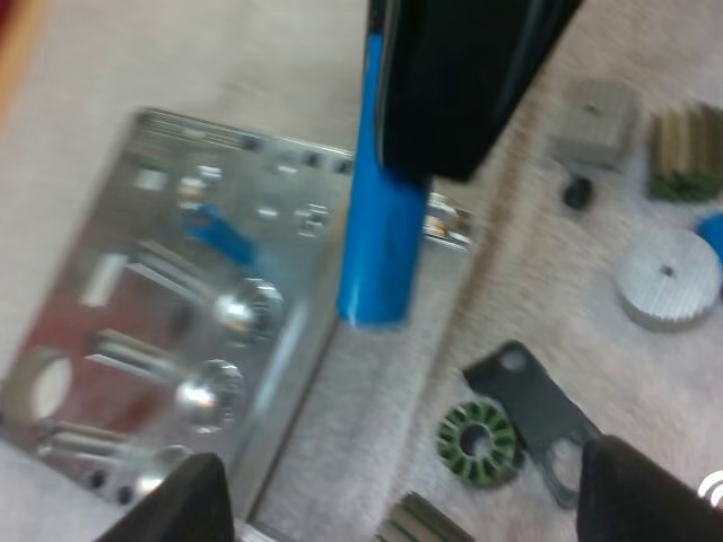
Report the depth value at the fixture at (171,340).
The camera is separated from the fixture at (171,340) by 39.9 cm.

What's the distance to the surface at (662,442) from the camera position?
The camera is separated from the surface at (662,442) by 34.3 cm.

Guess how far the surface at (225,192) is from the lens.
The estimated depth of the surface at (225,192) from the camera is 41.8 cm.

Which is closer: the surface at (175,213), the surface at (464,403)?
Between the surface at (175,213) and the surface at (464,403), the lens is nearest to the surface at (464,403).

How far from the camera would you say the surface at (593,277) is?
Looking through the camera, the surface at (593,277) is about 38.0 cm away.

